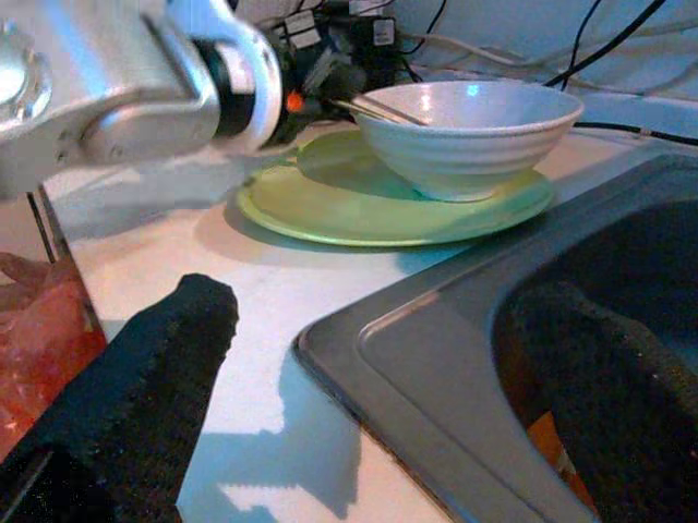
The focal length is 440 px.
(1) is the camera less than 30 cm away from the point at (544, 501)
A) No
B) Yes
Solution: B
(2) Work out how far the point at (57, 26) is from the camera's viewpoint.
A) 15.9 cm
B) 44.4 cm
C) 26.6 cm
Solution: A
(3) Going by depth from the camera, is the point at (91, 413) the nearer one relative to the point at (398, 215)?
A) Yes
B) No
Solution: A
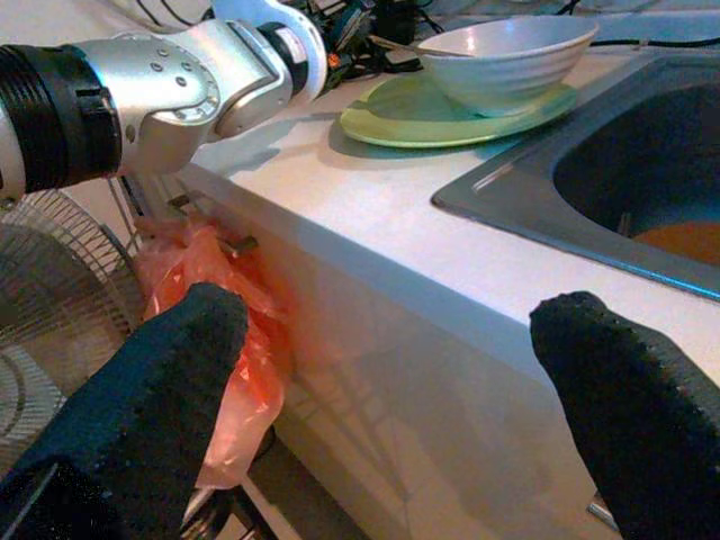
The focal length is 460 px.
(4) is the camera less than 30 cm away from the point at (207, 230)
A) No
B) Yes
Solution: A
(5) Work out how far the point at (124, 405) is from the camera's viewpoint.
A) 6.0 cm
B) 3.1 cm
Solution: A
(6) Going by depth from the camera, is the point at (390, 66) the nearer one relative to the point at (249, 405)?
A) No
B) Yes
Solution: A
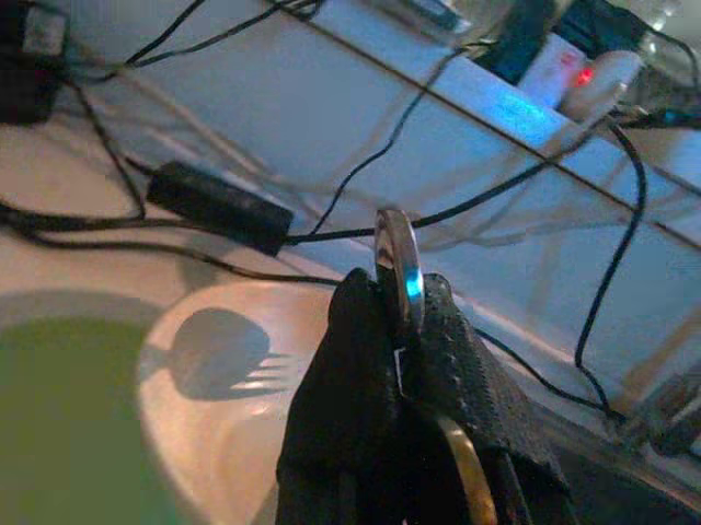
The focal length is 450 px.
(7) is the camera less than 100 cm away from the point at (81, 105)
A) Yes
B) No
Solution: A
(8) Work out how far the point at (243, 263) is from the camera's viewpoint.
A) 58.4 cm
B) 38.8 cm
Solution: B
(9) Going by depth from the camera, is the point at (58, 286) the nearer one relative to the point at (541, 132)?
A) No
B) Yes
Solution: B
